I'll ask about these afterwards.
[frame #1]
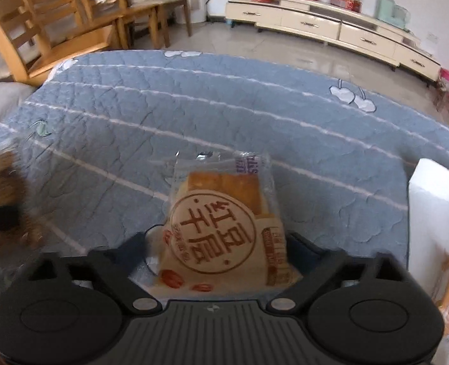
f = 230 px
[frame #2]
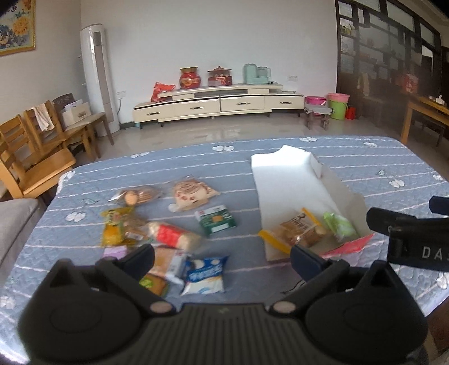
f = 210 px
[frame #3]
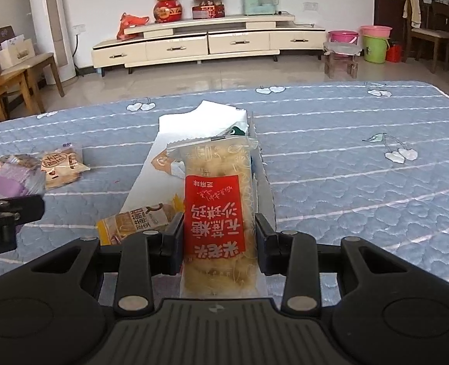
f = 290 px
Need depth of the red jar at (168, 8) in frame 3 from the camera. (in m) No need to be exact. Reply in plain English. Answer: The range from the camera to the red jar at (168, 8) in frame 3 is 2.23 m.
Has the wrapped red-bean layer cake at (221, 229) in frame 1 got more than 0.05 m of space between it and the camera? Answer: Yes.
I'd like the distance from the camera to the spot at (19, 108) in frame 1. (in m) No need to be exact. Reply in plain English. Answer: The z-distance from the camera to the spot at (19, 108) in frame 1 is 0.30 m.
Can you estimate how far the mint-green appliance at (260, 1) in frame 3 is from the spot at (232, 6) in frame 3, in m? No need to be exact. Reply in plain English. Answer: The actual distance between the spot at (232, 6) in frame 3 and the mint-green appliance at (260, 1) in frame 3 is close to 0.26 m.
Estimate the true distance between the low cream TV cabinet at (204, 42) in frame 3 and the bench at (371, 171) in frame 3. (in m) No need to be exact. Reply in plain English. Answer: The straight-line distance between the low cream TV cabinet at (204, 42) in frame 3 and the bench at (371, 171) in frame 3 is 2.33 m.
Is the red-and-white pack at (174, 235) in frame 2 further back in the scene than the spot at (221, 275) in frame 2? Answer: Yes.
